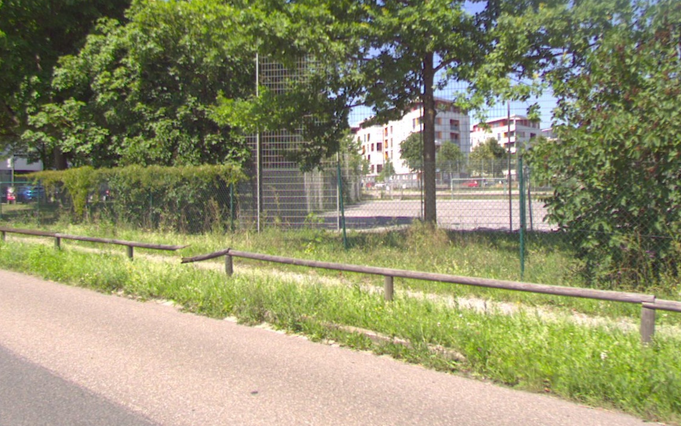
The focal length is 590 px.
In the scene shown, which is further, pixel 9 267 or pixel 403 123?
pixel 403 123

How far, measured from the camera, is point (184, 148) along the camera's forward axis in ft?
59.8

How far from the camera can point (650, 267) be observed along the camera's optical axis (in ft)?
25.9

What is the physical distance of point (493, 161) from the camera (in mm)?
17212

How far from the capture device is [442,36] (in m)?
11.4

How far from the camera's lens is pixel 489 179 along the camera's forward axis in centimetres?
1735

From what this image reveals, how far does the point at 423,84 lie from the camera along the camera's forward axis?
44.9 ft

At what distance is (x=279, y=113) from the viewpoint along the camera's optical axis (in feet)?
43.2

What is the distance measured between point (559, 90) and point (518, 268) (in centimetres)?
404

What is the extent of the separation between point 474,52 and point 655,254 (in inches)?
281

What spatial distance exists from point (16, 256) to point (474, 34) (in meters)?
10.1

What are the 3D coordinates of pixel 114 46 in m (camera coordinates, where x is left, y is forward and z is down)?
(7.73, 19.68, -5.52)

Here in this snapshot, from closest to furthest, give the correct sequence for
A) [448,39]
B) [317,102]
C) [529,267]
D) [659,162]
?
[659,162] → [529,267] → [448,39] → [317,102]

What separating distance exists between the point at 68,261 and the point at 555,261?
325 inches

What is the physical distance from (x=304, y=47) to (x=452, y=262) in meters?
6.40

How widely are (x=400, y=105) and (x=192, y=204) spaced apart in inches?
259

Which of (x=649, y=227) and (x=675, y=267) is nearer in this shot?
(x=675, y=267)

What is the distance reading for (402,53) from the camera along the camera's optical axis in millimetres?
16281

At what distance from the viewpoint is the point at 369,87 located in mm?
12500

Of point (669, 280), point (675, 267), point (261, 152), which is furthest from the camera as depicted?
point (261, 152)

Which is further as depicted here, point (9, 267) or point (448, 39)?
point (448, 39)

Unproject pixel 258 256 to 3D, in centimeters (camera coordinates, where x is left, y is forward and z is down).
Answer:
(149, 1076, 75)

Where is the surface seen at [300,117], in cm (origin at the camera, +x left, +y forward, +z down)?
(94, 1376, -219)
